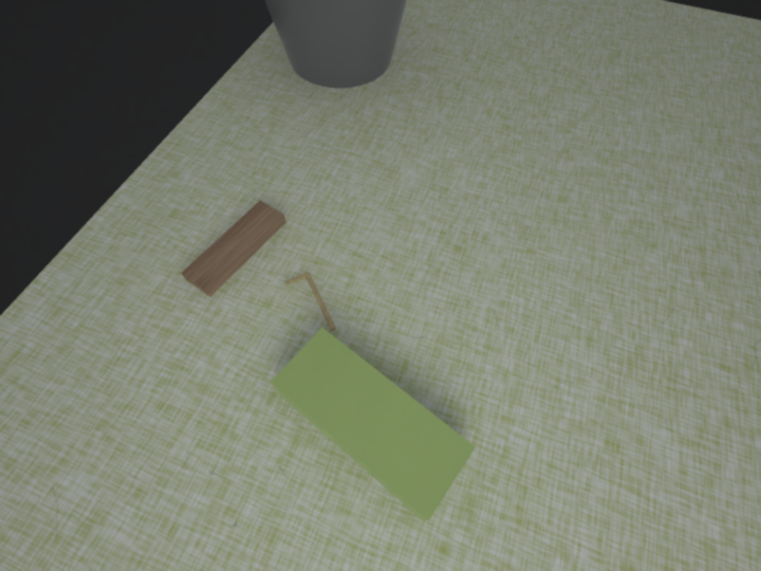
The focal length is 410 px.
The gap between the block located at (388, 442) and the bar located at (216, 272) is 0.07 metres.
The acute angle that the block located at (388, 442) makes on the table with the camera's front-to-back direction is 54 deg.
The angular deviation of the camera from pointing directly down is 29 deg.
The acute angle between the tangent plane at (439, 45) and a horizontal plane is 0 deg.
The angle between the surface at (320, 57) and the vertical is 12 deg.
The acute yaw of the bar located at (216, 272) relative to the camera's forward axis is 32 deg.
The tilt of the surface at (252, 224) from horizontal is 0 deg.
